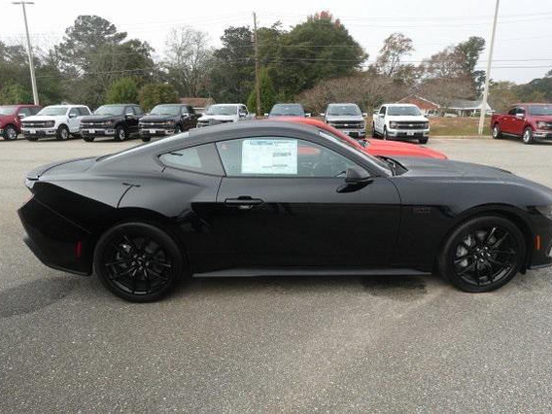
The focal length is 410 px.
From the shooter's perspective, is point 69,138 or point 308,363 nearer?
point 308,363

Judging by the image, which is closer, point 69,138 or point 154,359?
point 154,359

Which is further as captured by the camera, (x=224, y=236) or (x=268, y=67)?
(x=268, y=67)

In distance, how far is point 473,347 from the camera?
2.80 meters

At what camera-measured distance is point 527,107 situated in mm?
18253

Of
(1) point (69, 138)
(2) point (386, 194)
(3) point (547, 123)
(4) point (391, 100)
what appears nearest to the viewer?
(2) point (386, 194)

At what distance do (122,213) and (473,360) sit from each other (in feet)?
9.13

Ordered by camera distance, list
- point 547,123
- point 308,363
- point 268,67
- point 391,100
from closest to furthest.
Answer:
point 308,363
point 547,123
point 391,100
point 268,67

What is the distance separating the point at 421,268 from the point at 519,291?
929mm

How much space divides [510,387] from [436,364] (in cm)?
42

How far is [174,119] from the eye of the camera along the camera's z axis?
1840 cm

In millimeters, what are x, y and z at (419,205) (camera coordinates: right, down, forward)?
(1167, -12, 3331)

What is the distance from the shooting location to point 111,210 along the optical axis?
11.0ft

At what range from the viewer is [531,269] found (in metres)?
3.63

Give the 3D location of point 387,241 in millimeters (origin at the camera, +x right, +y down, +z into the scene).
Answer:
(922, 285, 3392)

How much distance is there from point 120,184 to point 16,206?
4584 millimetres

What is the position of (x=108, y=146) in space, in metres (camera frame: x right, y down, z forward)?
(-7.06, -2.56, 17.49)

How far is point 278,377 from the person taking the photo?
255 centimetres

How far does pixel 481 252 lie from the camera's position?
3.48 meters

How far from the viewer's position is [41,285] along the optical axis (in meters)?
3.90

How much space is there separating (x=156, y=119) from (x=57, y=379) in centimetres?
1686

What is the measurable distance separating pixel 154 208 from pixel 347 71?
5562cm

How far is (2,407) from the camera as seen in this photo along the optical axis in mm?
2352
